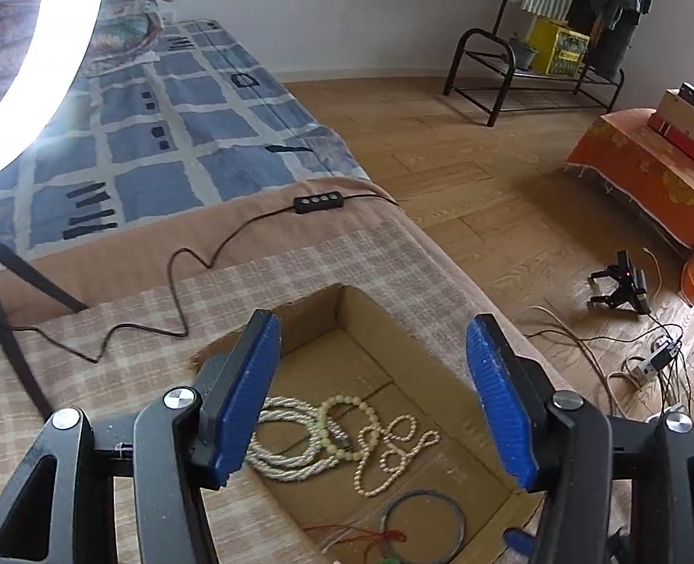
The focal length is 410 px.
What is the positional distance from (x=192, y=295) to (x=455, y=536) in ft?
1.106

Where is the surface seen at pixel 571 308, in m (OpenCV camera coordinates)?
(0.576, 0.088, 0.934)

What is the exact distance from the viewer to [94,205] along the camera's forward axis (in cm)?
47.4

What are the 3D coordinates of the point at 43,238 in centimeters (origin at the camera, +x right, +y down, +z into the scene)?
(-40.1, -3.8, 42.0)

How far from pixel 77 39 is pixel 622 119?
1.741 metres

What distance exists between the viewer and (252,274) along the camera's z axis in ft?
1.422

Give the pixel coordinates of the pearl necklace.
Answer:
(392, 456)

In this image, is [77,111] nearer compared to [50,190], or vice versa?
[50,190]

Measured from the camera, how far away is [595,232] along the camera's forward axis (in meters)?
1.193

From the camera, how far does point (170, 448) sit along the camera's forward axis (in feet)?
0.222

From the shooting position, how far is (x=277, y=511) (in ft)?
0.923

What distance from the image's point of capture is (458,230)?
3.529 feet

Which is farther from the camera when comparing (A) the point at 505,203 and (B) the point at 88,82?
(A) the point at 505,203

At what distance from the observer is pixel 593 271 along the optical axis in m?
1.050

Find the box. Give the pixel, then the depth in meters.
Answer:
[356,322], 0.384 meters

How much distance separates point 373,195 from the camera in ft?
1.864

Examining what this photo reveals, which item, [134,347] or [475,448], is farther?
[134,347]

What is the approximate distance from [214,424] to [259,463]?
0.251m

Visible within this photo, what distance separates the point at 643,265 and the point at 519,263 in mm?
557
